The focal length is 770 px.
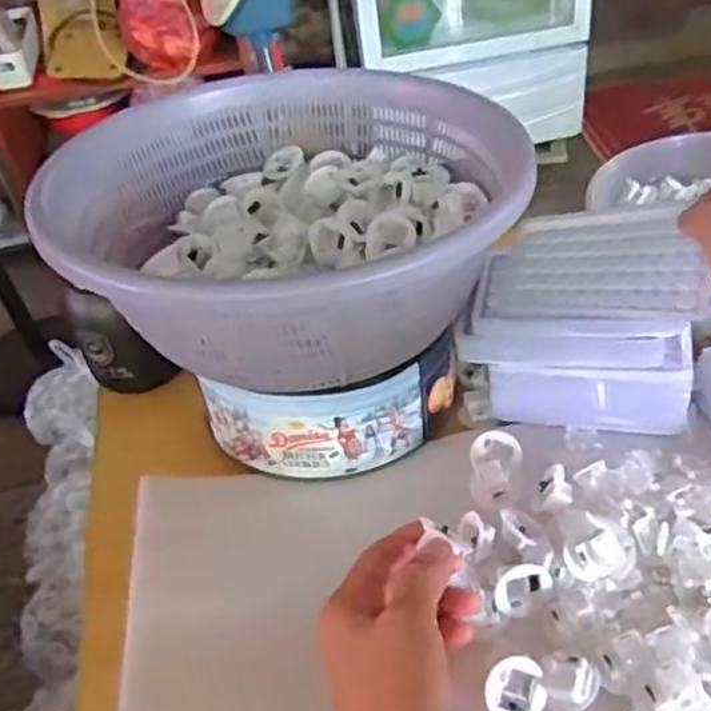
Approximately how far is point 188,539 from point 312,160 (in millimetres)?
294

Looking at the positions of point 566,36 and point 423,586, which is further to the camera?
point 566,36

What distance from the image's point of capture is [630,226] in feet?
1.65

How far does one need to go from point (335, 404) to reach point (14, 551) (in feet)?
3.54

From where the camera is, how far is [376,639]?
33.3 centimetres

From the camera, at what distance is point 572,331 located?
0.47 metres

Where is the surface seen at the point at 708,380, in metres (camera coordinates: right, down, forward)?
(0.242, 0.017, 0.506)

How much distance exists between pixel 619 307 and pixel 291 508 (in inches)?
9.64

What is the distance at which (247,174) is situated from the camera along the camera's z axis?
1.919 feet

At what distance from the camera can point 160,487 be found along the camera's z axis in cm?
48.5

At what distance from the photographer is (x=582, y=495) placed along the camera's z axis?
1.489ft

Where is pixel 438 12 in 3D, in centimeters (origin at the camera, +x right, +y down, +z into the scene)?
(21.1, -84.4, 197.0)

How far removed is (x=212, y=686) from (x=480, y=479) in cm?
19.5

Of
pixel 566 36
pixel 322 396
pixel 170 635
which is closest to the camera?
pixel 170 635

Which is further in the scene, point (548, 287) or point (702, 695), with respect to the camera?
point (548, 287)

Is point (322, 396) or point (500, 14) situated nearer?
point (322, 396)

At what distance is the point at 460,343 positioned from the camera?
0.49m

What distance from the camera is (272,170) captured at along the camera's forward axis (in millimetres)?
602

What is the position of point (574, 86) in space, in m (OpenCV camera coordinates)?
(0.603, -0.734, 2.124)

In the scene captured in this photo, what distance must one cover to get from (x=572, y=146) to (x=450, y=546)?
6.846 ft

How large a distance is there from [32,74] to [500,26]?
3.740 ft

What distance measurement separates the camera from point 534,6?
2.11 metres

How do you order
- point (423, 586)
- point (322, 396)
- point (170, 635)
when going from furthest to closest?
point (322, 396)
point (170, 635)
point (423, 586)
